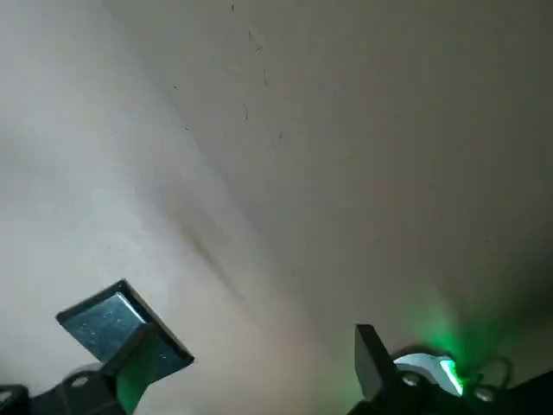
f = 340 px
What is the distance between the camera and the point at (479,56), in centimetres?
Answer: 46.3cm
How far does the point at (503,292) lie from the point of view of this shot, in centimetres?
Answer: 63.9cm
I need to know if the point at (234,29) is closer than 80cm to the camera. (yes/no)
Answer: yes
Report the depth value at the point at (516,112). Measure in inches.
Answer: 19.7in
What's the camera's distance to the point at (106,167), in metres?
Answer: 0.469m
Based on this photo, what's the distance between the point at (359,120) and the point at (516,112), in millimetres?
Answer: 245mm
